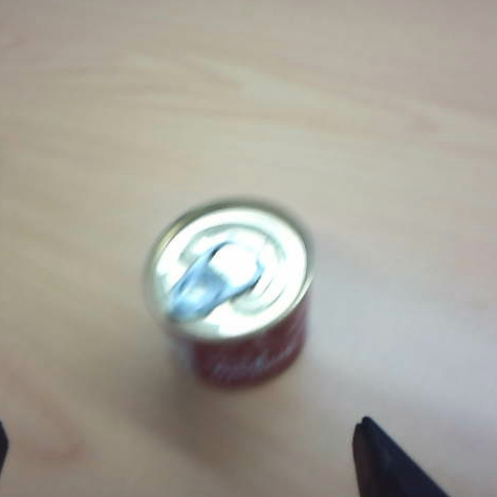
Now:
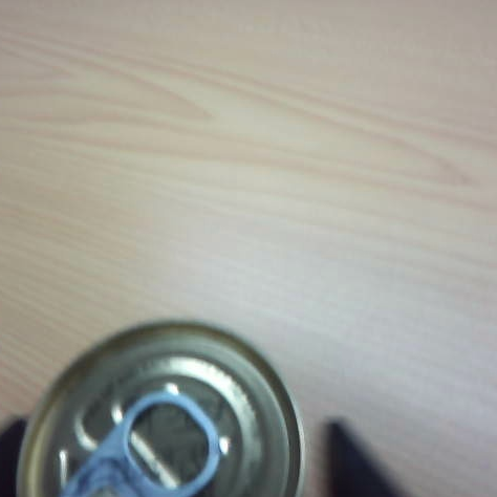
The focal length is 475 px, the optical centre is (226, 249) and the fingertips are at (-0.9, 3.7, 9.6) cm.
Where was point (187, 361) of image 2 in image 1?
[241, 224]
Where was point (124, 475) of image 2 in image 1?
[206, 278]
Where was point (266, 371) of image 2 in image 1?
[290, 230]
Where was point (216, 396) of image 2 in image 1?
[259, 241]
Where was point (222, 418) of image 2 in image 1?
[263, 252]
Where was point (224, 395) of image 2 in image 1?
[265, 241]
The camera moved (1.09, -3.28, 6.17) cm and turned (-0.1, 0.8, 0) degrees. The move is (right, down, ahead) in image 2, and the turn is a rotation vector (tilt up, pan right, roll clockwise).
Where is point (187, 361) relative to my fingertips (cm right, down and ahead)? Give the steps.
In image 1: (241, 224)
Lens distortion: small
With the camera's turn undone = (241, 224) rotated by (0.1, -0.8, 0) degrees = (234, 223)
Disparity in y = 223 − 361 = -138 px
Pixels from centre = 223 − 249 = -26 px
Depth = (focal length × move down − pixels from centre × move ahead) / disparity = (475 × (-3.28) − (-26) × 6.17) / (-138) = (-1558 − (-160.42)) / (-138) = -1397.58 / (-138) = 10.1 cm
Right of the camera = (x − centre x) × depth / focal length = (187 − 226) × 10.1 / 475 = -0.8 cm
Down from the camera = (y − centre y) × depth / focal length = (361 − 249) × 10.1 / 475 = 2.4 cm
Offset = (right, down, depth) − fingertips = (-0.8, 2.4, 10.1) − (-0.9, 3.7, 9.6) = (0.1, -1.3, 0.5) cm
Would the fingertips close on that exact spot? maybe
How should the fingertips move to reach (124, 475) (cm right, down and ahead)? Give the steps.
In image 1: (206, 278)
Lens distortion: small
With the camera's turn undone = (206, 278) rotated by (0.1, -0.8, 0) degrees = (199, 277)
Disparity in y = 277 − 475 = -198 px
Pixels from centre = 277 − 249 = 28 px
Depth = (focal length × move down − pixels from centre × move ahead) / disparity = (475 × (-3.28) − 28 × 6.17) / (-198) = (-1558 − 172.76) / (-198) = -1730.76 / (-198) = 8.7 cm
Right of the camera = (x − centre x) × depth / focal length = (124 − 226) × 8.7 / 475 = -1.9 cm
Down from the camera = (y − centre y) × depth / focal length = (475 − 249) × 8.7 / 475 = 4.1 cm
Offset = (right, down, depth) − fingertips = (-1.9, 4.1, 8.7) − (-0.9, 3.7, 9.6) = (-1.0, 0.4, -0.9) cm
Would the fingertips close on that exact spot? yes
